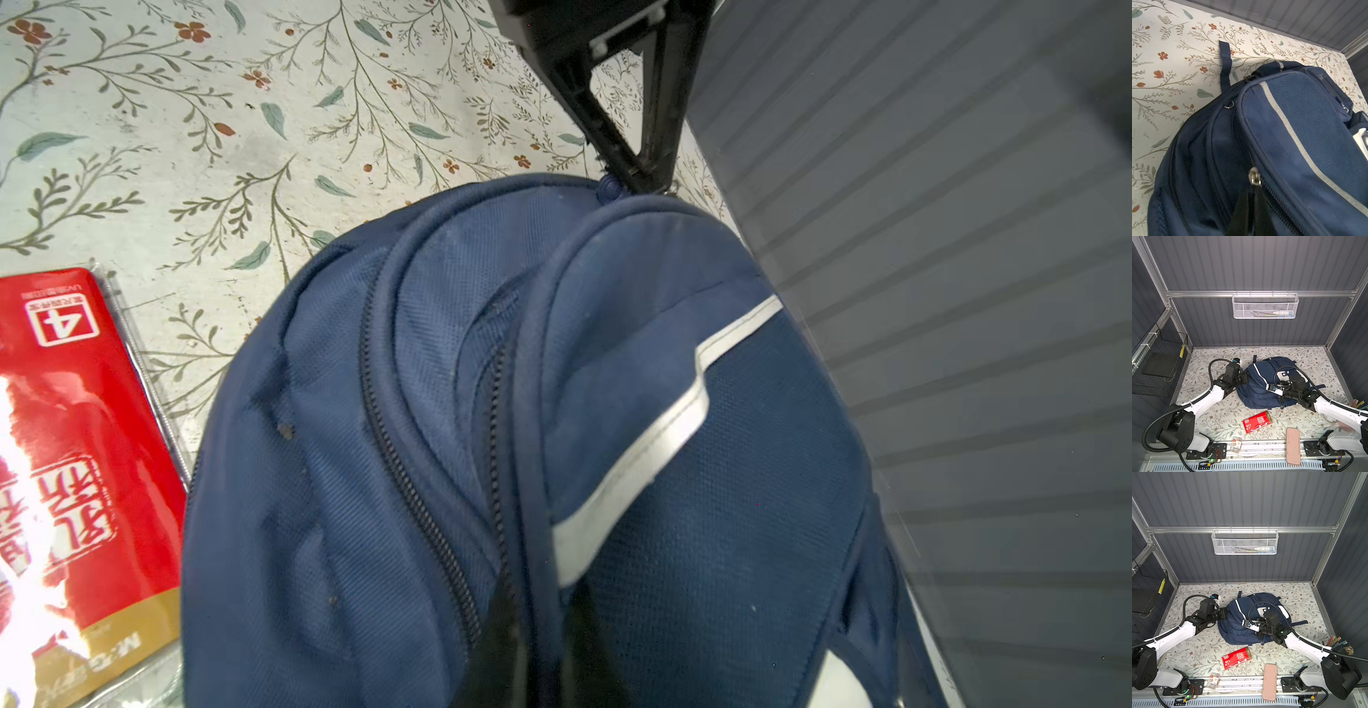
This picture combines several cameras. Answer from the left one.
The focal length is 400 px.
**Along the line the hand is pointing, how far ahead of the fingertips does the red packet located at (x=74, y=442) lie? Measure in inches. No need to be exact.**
3 inches forward.

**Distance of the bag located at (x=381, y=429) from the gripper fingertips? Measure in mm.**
Distance is 55 millimetres.

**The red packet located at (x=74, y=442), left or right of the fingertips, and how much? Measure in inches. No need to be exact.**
Should be 7 inches to the left.

